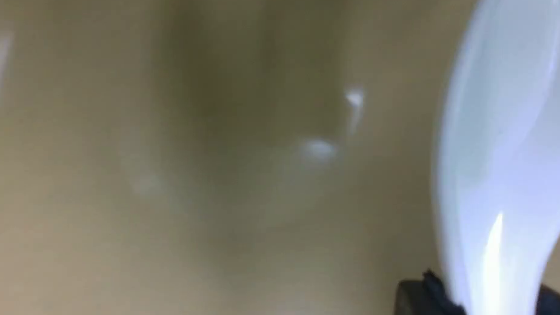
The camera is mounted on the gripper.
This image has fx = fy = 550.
Quick one: depth of the glossy white spoon at (511,152)? 13.1 centimetres
the spot at (311,1) further than 5.9 centimetres from cam Yes
The spot at (190,123) or the spot at (502,188): which one is farther away from the camera? The spot at (190,123)
Could you estimate how much farther the spot at (54,252) is from the camera than the spot at (496,26)? 2.6 centimetres
